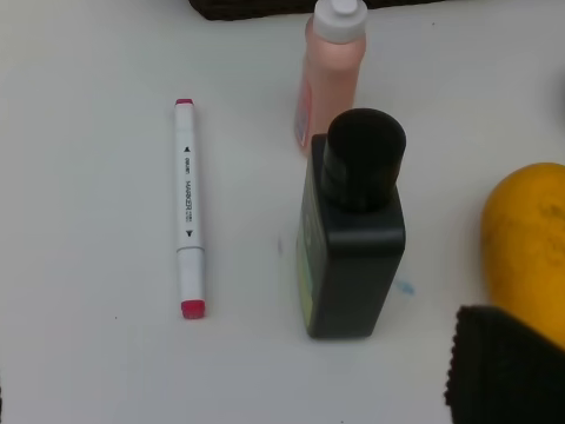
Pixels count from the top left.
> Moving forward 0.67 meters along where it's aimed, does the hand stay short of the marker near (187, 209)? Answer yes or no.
No.
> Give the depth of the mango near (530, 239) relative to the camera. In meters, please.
0.355 meters.
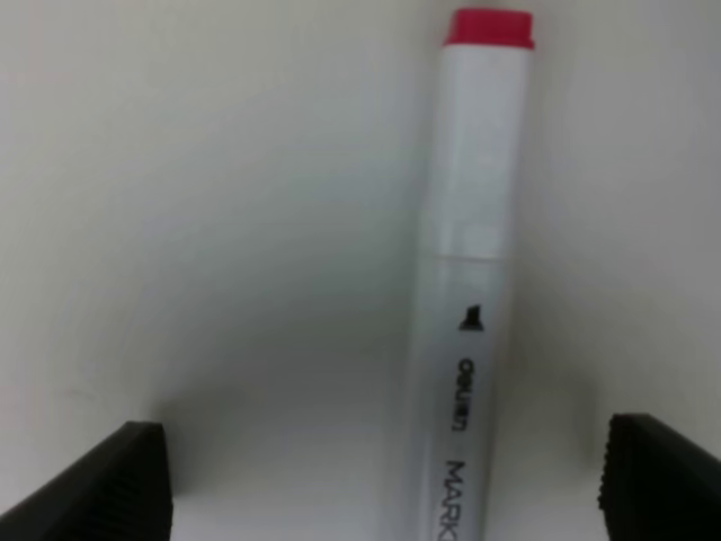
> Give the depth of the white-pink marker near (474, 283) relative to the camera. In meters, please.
0.104 meters.
